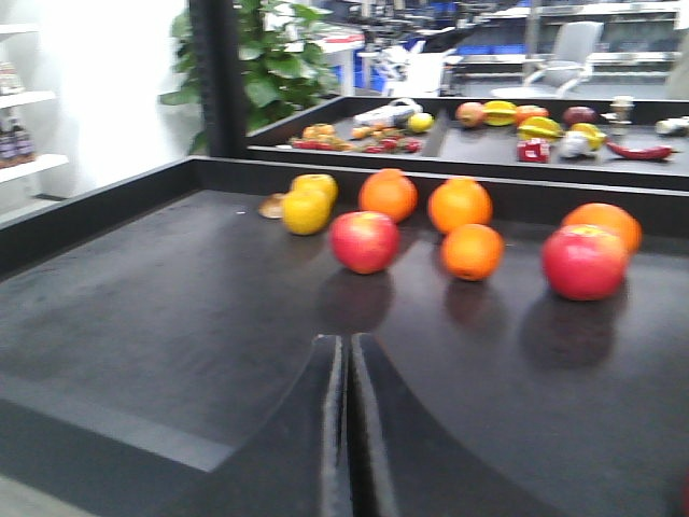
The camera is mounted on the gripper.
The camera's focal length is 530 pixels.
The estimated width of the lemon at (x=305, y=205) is eighty millimetres.
